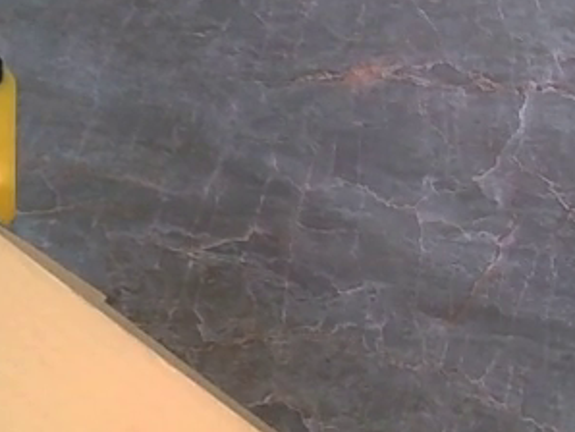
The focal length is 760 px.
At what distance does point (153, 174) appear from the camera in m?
0.292

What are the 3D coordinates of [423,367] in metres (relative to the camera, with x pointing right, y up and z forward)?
(0.043, -0.048, 0.236)

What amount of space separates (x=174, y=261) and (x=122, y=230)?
25mm

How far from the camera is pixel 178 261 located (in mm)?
274

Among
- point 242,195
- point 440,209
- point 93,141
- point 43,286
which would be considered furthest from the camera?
point 93,141

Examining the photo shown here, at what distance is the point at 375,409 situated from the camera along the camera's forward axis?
23.5cm

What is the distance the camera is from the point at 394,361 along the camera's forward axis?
0.239 m

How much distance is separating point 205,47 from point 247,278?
4.00 inches

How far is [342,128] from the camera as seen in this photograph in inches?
10.98

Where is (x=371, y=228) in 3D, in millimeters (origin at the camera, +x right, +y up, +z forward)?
(29, -4, 260)

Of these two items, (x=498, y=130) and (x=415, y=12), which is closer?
(x=498, y=130)

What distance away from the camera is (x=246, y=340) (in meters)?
0.255

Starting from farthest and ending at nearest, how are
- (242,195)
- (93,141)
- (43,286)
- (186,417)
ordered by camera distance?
(93,141)
(242,195)
(43,286)
(186,417)

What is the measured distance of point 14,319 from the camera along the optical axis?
160 mm

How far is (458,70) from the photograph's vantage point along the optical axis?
0.908 ft

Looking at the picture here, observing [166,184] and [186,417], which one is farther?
[166,184]

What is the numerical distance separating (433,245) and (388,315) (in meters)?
0.028

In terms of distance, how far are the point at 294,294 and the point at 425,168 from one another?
64 mm

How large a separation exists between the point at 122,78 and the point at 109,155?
3.5cm

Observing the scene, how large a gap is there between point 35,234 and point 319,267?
0.356ft

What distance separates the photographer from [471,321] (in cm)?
23.8

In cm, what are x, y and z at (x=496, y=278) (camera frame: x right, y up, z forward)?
(6.9, -2.1, 24.1)

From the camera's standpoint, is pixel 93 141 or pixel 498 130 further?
pixel 93 141
